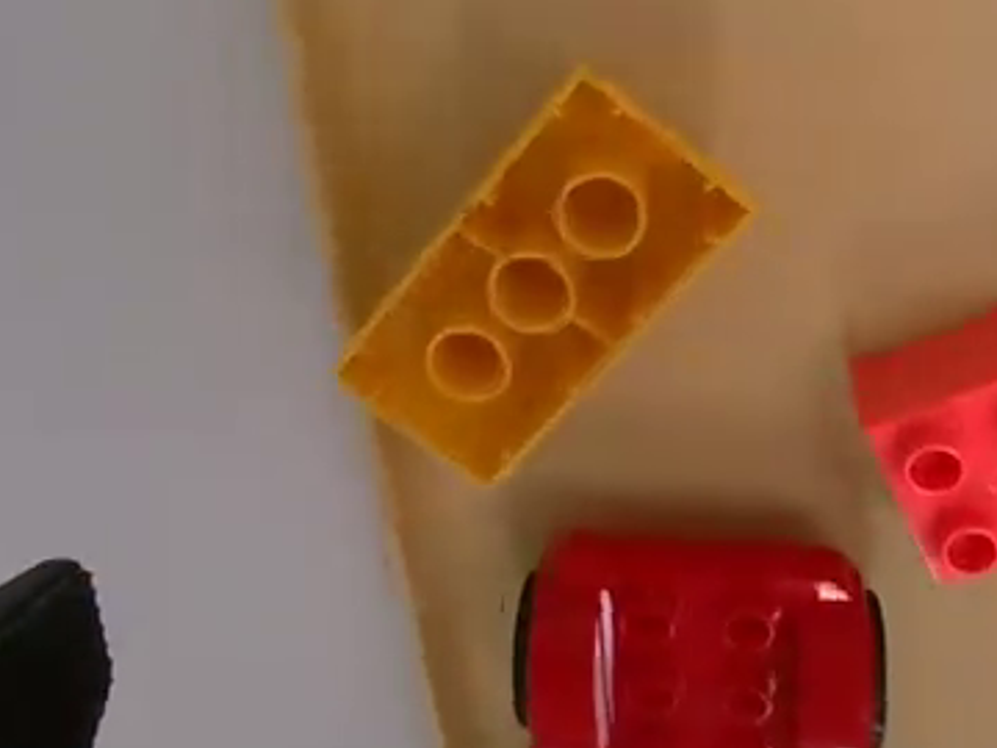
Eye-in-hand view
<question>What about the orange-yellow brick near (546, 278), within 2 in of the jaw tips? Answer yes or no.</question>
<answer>No</answer>
